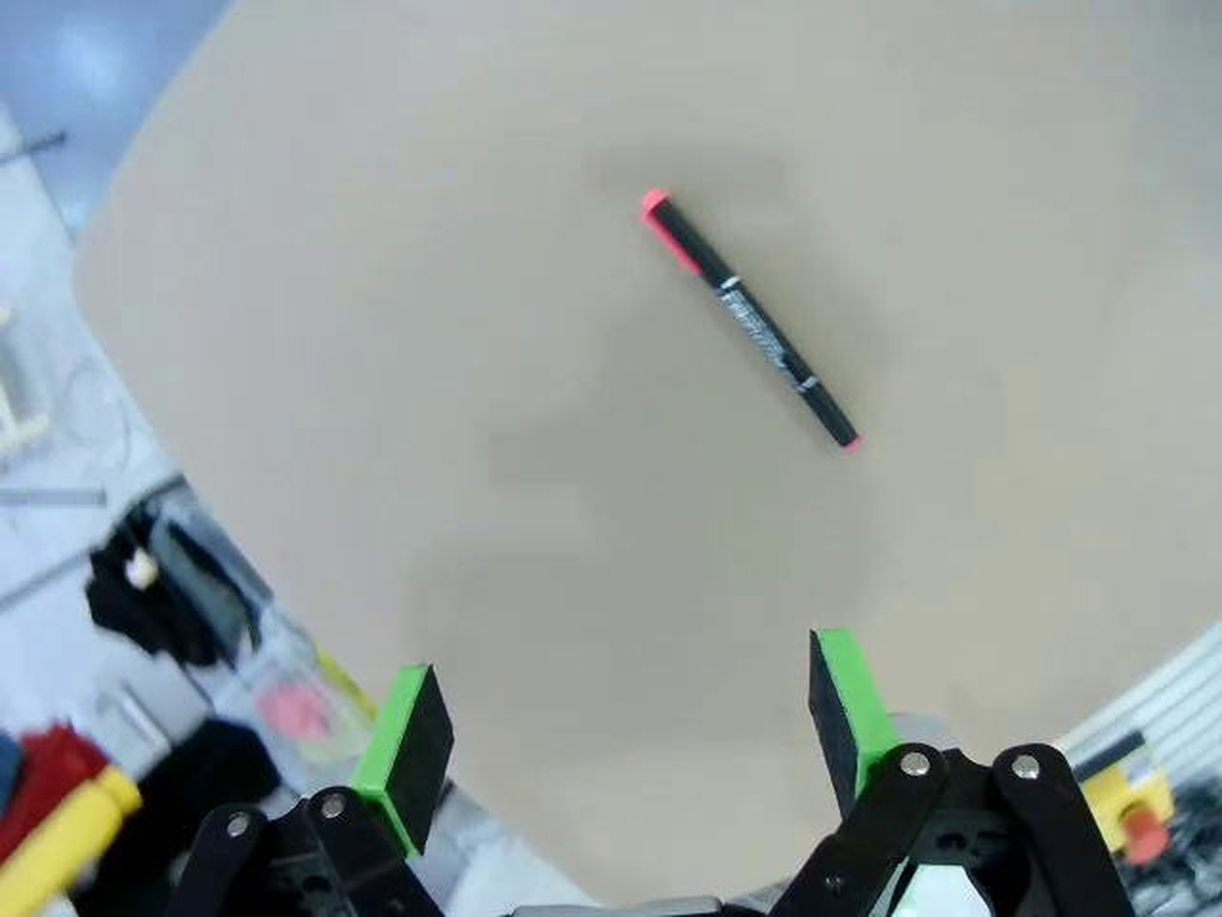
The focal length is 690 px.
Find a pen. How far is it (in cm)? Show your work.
Pixel: (751, 319)
Edge pixels: (646, 195), (856, 443)
Apparent span = √((856 - 646)² + (443 - 195)²) = 325 px
True span ≈ 13.4 cm
Depth = focal length × true span / apparent span = 690 × 13.4 / 325 = 28.4 cm
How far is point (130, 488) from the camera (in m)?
1.587
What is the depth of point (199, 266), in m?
0.316
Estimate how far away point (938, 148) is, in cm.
24.2
